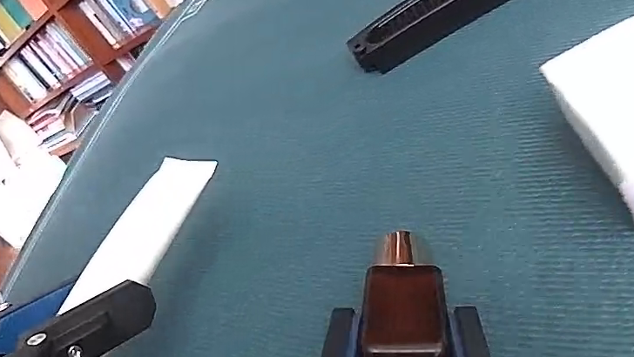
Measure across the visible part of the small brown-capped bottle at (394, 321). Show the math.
Actual span ~ 1.8 cm
Endpoints: (360, 321), (448, 321)
Apparent span = 448 - 360 = 88 px
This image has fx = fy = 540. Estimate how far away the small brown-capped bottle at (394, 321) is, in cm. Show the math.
Depth = focal length * actual span / apparent span = 540 * 1.8 / 88 = 11.0 cm
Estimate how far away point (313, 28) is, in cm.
34.3
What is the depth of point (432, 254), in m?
0.176
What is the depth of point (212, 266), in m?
0.233
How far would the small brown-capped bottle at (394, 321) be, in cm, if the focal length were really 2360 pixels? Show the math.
Depth = focal length * actual span / apparent span = 2360 * 1.8 / 88 = 48.3 cm
